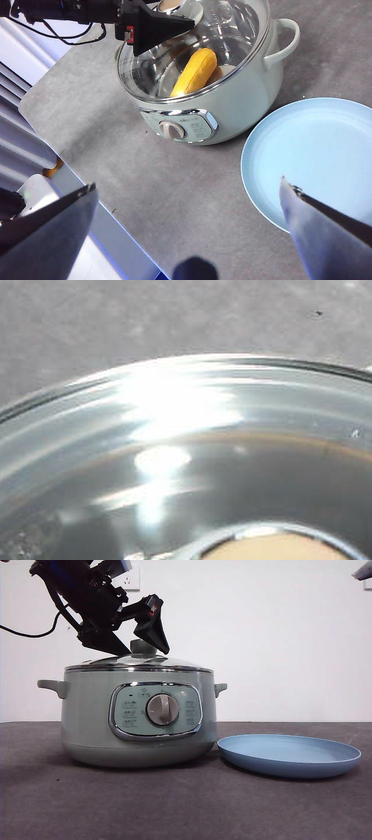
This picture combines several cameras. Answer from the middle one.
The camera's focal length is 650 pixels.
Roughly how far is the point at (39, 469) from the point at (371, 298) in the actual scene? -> Around 32.3 centimetres, point to point.
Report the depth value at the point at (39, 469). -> Approximately 20.6 centimetres.
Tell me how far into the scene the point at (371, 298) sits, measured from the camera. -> The depth is 45.8 centimetres.
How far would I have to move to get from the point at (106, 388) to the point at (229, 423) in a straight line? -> Looks like 4.3 centimetres.
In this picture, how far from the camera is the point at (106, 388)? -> It's about 22.1 centimetres away.
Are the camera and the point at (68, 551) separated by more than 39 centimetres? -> nope
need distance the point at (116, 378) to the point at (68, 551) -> Straight line: 6.0 centimetres.
